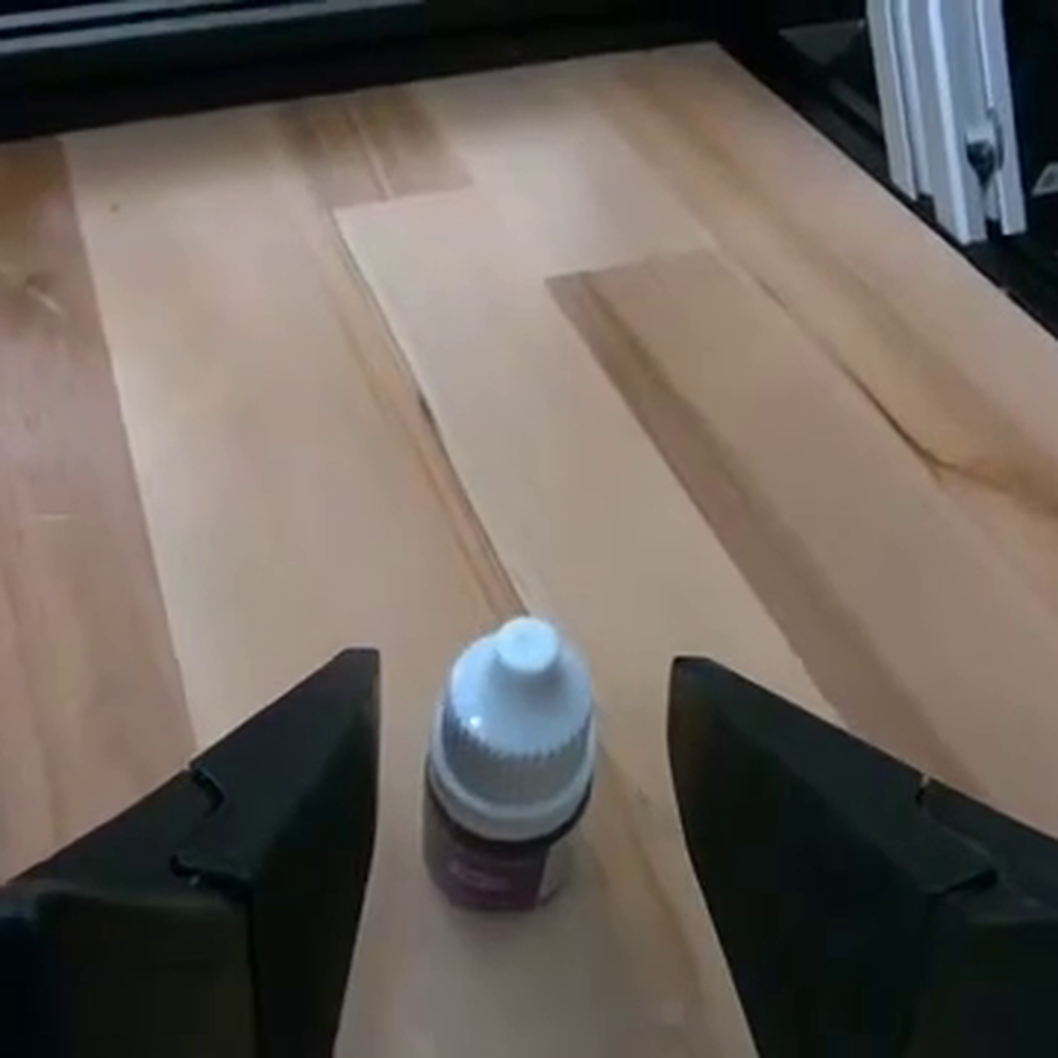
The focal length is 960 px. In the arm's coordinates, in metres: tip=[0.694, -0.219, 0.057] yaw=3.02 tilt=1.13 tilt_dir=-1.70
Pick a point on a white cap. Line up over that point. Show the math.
White cap: pixel (512, 739)
Going straight down, the gripper lands at: (545, 703)
Gap right in the image: about -0.005 m
Gap up in the image: about -0.012 m
Image right, in the arm's axes = (cos(yaw), sin(yaw)) = (cos(3.02), sin(3.02)) = (-0.993, 0.121)
Image up, in the arm's axes = (-sin(yaw), cos(yaw)) = (-0.121, -0.993)
Move = gap right * image right + gap up * image up = -0.005 * (-0.993, 0.121) + (-0.012) * (-0.121, -0.993) = (0.006, 0.011) m
Target = tip + move = (0.694, -0.219) + (0.006, 0.011) = (0.700, -0.208) m
Length of the move = sqrt(0.006^2 + 0.011^2) = 0.013 m
Lined up before moving (within 0.02 m)? 0.013 < 0.02, so yes
